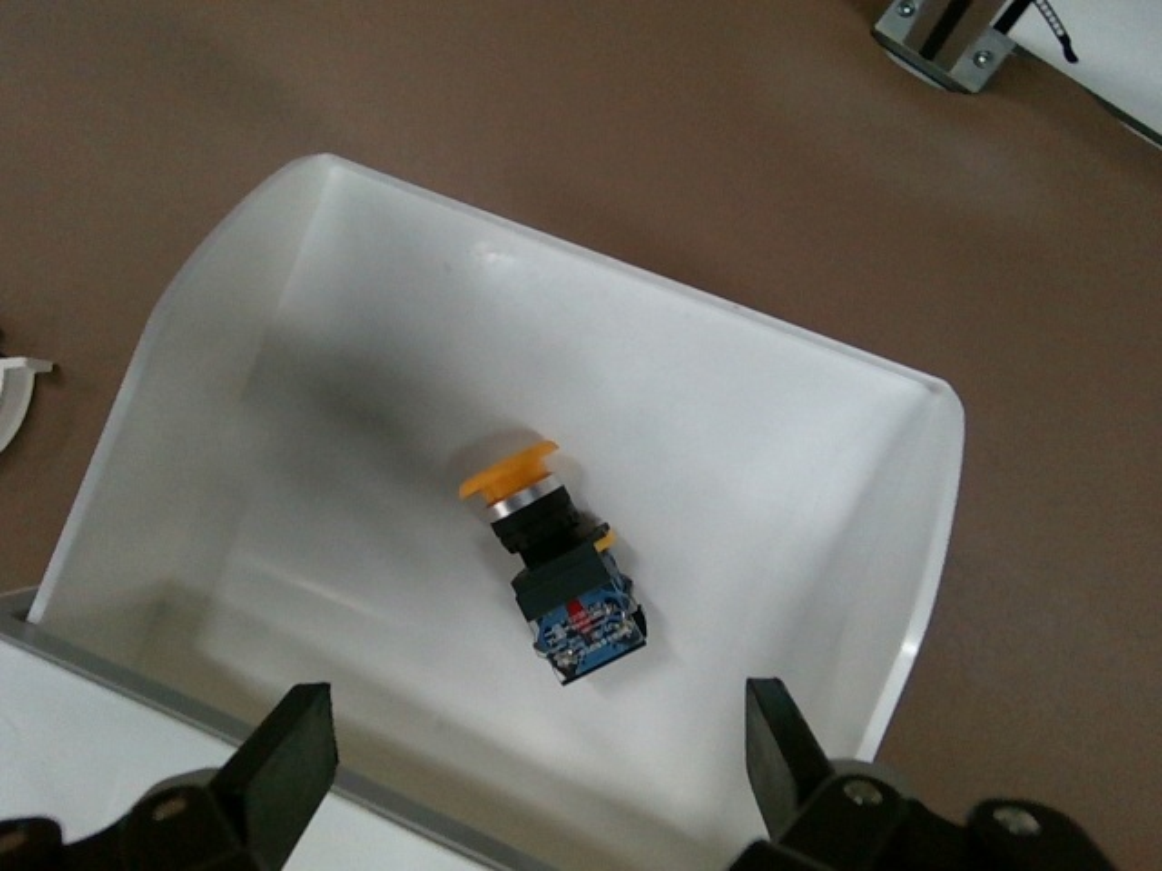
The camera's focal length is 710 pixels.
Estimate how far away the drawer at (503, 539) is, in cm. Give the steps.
Real span ≈ 26.6 cm
Edges: (118, 397), (903, 687)
Span in the image = sqrt((903 - 118)^2 + (687 - 397)^2) = 837 px
Depth = focal length * real span / span in the image = 710 * 26.6 / 837 = 22.6 cm
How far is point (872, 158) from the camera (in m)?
0.46
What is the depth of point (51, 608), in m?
0.23
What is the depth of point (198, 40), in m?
0.50
